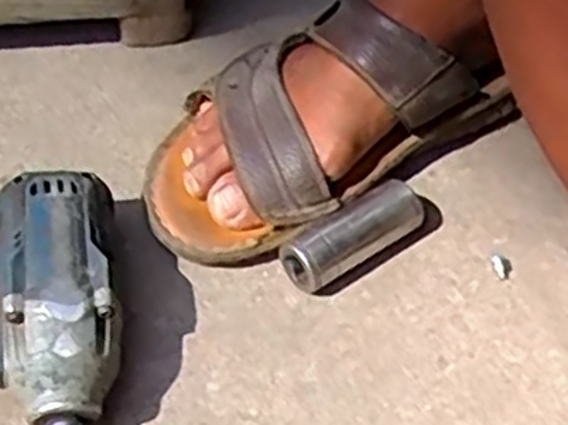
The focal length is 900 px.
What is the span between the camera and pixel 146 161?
0.51 m

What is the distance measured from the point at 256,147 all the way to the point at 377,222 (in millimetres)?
76

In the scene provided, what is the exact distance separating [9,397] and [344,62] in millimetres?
241

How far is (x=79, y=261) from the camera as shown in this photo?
1.345 feet

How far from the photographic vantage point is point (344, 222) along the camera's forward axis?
0.48 metres

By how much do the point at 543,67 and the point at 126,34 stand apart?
317 millimetres

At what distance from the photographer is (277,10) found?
1.949 ft

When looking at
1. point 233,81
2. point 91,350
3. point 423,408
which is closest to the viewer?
point 91,350

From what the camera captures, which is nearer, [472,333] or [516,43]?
[516,43]

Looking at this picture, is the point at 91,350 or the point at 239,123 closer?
the point at 91,350

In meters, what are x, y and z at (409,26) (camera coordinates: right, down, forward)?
(0.066, -0.098, 0.476)

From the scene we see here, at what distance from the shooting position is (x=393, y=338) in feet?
1.55

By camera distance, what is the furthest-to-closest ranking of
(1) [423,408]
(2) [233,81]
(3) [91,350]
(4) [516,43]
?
(2) [233,81], (1) [423,408], (3) [91,350], (4) [516,43]

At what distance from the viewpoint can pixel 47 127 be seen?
51.0 cm

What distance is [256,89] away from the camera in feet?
1.64

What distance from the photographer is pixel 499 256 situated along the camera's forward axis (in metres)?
0.50

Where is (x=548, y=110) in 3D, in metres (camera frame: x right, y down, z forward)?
(0.082, -0.032, 0.285)

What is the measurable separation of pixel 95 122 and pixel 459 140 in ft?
0.71

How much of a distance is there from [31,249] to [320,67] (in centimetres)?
18.8

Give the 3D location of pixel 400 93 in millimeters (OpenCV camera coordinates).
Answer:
(61, -63, 480)

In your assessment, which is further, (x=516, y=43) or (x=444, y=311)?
(x=444, y=311)

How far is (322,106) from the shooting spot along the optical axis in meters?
0.48
